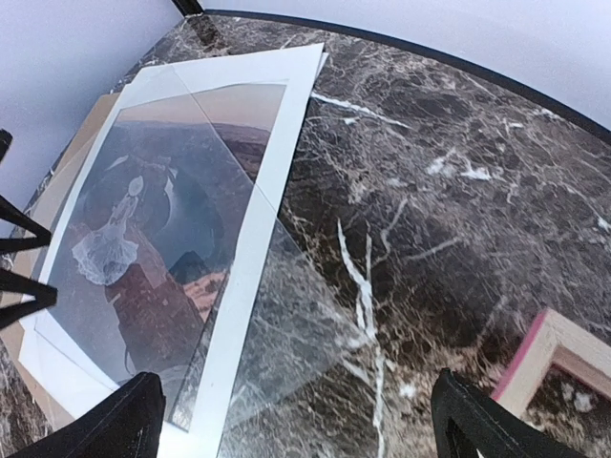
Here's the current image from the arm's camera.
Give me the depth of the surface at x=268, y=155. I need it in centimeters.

Around 25.5cm.

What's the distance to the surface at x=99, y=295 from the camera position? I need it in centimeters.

Around 26.2cm.

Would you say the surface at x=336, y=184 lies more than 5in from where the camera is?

Yes.

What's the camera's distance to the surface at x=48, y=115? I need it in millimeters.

Around 416mm.

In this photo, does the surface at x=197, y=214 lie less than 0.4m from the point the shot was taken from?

Yes.

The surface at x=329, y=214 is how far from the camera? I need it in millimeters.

Around 217mm.

